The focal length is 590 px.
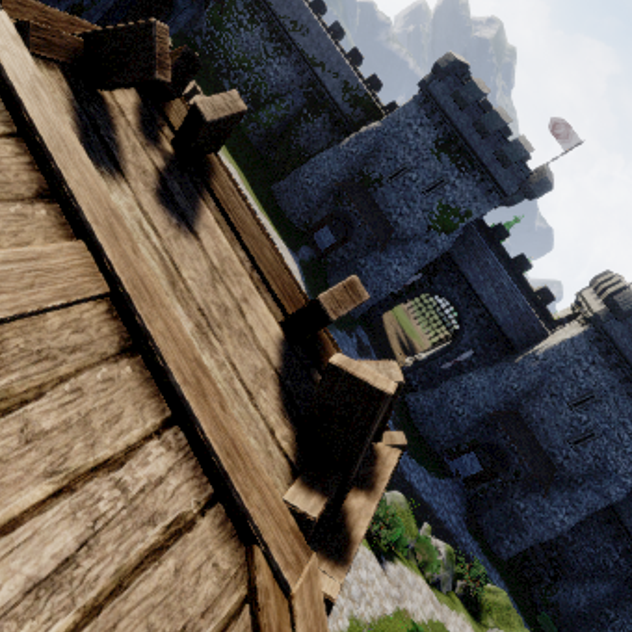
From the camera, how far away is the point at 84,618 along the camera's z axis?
1615 mm

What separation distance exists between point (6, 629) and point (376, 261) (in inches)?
1775

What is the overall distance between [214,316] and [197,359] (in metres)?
0.41

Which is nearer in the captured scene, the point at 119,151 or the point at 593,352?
the point at 119,151

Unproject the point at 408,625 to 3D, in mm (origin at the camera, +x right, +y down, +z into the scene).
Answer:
(3147, 11096, 25064)

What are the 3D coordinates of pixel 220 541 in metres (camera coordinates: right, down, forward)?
(-0.34, 0.74, 2.15)

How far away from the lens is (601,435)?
44.5 metres

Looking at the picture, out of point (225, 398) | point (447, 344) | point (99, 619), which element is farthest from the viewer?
point (447, 344)

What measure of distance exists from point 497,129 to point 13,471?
43.8 m

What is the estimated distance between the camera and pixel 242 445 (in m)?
2.39

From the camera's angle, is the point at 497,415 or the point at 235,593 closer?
the point at 235,593

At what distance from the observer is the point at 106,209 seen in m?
2.36

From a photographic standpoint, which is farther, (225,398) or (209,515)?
(225,398)

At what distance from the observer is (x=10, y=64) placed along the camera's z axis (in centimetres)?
226

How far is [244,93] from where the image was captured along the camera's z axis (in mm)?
50077

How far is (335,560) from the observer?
2564mm

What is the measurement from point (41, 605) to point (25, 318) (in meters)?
0.80

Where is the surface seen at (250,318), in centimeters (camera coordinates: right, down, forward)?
(-35, -1, 307)

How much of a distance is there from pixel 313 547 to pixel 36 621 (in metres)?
1.27

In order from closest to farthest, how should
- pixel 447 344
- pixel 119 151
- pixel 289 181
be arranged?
pixel 119 151 < pixel 289 181 < pixel 447 344

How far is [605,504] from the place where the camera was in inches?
1783

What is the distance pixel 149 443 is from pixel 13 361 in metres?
0.56

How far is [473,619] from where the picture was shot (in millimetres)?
32595
